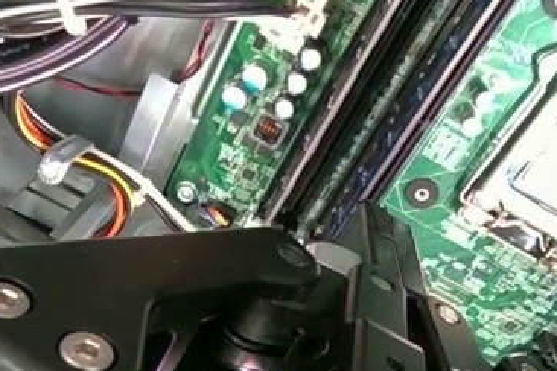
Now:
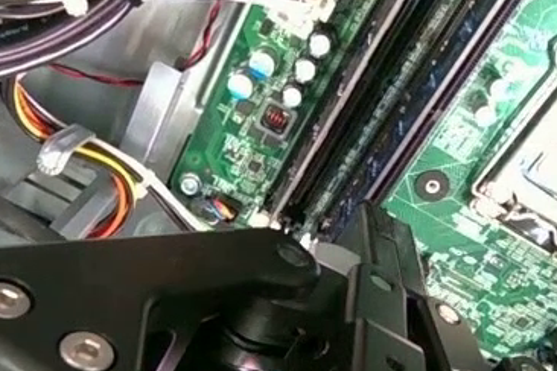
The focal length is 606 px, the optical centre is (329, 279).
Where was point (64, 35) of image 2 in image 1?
[64, 53]
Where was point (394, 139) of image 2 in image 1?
[384, 149]
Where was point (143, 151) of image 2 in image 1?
[141, 160]
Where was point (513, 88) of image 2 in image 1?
[499, 100]
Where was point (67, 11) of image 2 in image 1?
[67, 30]
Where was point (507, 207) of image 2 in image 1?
[494, 214]
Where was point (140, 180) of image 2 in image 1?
[138, 188]
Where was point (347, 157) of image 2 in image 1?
[339, 166]
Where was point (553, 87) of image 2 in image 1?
[537, 99]
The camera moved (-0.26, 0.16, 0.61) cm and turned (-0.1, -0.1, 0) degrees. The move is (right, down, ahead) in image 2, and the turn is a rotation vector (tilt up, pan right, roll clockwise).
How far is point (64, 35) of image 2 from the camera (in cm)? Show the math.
Same point in image 1: (64, 53)
Lens distortion: small
With the camera's turn undone = (64, 53) rotated by (0.1, 0.1, 0) degrees = (65, 52)
Shift in y = 52 − 35 = 17 px
Pixels from centre = 52 − 279 = -227 px
Depth = (focal length × move down − pixels from centre × move ahead) / shift = (606 × 0.16 − (-227) × 0.61) / 17 = (96.96 − (-138.47)) / 17 = 235.43 / 17 = 13.8 cm
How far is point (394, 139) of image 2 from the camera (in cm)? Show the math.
Same point in image 1: (384, 149)
Lens distortion: small
With the camera's turn undone = (384, 149) rotated by (0.1, 0.1, 0) degrees = (385, 148)
Shift in x = 385 − 394 = -9 px, too small to triangulate
Depth by eye ≈ 18.9 cm
